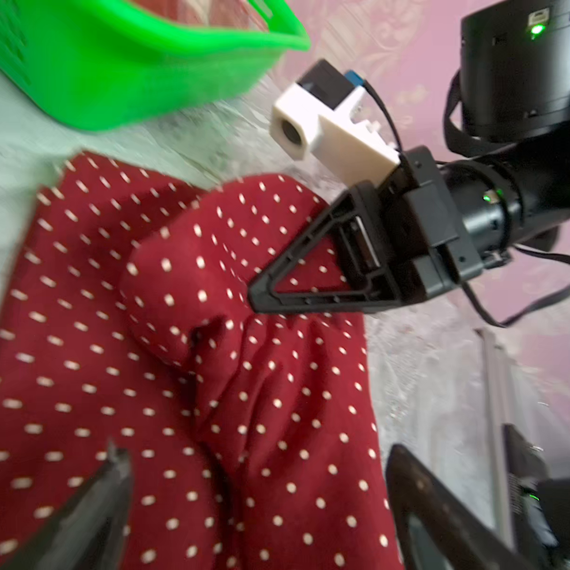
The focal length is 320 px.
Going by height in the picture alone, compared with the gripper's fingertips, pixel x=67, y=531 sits lower.
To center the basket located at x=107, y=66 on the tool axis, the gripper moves 8.6 cm to the left and 10.7 cm up.
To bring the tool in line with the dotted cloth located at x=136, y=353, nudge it left.
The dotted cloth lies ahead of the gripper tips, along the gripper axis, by 6.9 cm.
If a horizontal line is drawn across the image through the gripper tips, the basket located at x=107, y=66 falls above it.
